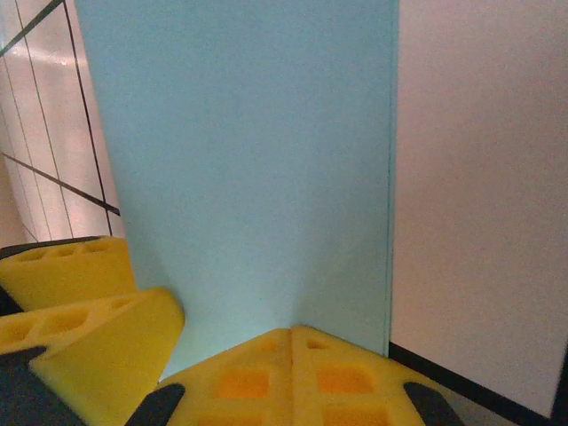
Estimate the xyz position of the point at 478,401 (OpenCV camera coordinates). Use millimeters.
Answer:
(34, 32, 61)

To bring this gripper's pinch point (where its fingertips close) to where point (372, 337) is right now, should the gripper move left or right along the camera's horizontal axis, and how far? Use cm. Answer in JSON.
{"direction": "right", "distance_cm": 1.7}

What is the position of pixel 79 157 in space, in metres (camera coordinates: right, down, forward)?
(-0.119, -0.035, 0.203)

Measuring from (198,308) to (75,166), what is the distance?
0.513 ft

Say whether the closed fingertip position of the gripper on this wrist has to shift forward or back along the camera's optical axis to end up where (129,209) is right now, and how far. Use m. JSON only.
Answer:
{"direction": "forward", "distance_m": 0.025}

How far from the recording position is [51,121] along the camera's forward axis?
9.09 inches

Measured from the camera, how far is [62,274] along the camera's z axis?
0.131 m

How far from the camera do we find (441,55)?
0.168 ft

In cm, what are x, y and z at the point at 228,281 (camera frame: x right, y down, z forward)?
(-1.6, 1.9, 10.0)

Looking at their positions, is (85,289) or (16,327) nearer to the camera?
(16,327)

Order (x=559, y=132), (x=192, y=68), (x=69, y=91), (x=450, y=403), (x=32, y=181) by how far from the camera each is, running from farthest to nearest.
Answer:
(x=32, y=181)
(x=69, y=91)
(x=192, y=68)
(x=450, y=403)
(x=559, y=132)

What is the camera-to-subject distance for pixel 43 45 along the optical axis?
201mm

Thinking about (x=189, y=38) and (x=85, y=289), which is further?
(x=85, y=289)

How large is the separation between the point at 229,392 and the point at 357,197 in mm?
48

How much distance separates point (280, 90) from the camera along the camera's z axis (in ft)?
0.239

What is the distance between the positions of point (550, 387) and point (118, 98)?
12.1 cm

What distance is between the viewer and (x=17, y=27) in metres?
0.235

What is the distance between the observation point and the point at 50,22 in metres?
0.183

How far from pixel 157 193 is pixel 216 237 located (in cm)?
2.6

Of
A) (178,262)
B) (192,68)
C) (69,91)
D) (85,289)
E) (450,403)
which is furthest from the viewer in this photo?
(69,91)

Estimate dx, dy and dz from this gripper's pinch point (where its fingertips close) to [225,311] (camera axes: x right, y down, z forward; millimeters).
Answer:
(-19, -6, 11)

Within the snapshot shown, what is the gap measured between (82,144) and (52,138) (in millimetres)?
71

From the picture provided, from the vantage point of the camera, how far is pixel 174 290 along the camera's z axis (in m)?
0.117

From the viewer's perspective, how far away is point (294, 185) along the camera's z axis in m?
0.077

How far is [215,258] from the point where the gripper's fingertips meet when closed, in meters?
0.032

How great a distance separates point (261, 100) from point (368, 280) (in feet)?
0.147

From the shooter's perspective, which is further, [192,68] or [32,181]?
[32,181]
